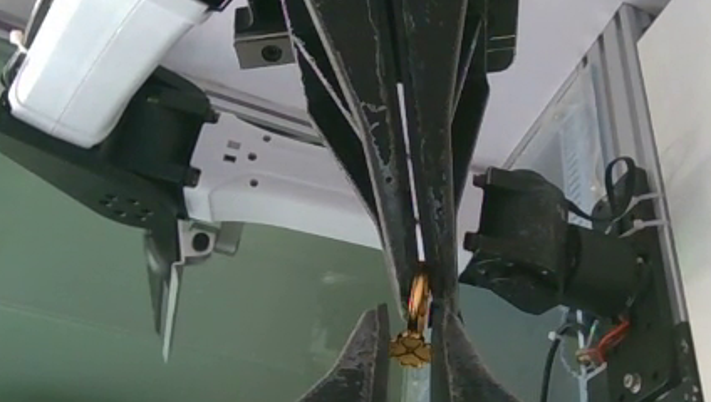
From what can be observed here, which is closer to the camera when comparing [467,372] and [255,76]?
[467,372]

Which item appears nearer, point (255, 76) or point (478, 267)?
point (478, 267)

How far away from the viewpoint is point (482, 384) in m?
0.099

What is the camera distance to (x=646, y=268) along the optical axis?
522 millimetres

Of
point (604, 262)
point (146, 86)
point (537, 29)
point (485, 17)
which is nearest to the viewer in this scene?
point (485, 17)

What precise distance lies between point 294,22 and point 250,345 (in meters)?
1.205

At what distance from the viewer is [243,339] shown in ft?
4.352

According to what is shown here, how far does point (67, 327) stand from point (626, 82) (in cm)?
105.8

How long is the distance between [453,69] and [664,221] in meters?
0.439

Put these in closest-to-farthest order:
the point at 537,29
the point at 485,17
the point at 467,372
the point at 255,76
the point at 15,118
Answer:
1. the point at 467,372
2. the point at 485,17
3. the point at 15,118
4. the point at 537,29
5. the point at 255,76

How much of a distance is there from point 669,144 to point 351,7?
487 mm

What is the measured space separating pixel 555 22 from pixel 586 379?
1.221 feet

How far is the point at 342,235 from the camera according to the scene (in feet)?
1.628

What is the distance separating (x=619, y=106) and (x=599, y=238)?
17.8 centimetres

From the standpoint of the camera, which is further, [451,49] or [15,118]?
[15,118]

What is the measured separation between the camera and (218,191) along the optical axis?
478mm

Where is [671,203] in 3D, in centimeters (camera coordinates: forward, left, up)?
(53.5, -24.2, -0.2)

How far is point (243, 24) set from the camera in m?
0.210

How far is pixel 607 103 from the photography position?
2.213 ft

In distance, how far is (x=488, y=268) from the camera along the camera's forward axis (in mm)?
492

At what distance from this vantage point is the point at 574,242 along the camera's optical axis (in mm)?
521

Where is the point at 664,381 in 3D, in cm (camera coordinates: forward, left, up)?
(46.4, -20.8, -12.1)

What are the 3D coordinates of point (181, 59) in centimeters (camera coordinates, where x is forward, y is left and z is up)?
(79.9, 18.3, 15.0)
